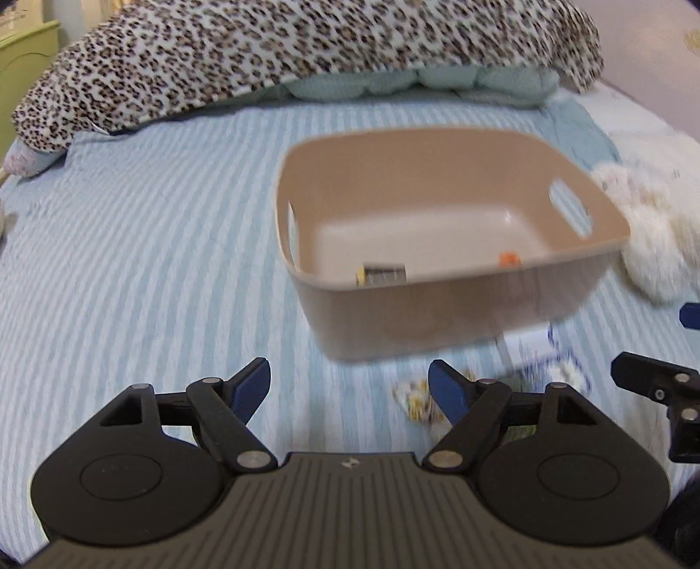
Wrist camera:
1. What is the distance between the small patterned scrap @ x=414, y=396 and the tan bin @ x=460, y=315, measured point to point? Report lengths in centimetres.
Roughly 6.8 cm.
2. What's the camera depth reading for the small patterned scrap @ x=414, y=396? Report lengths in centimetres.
Roughly 22.8 cm from the viewpoint.
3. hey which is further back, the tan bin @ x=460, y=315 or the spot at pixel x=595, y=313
My answer is the spot at pixel x=595, y=313.
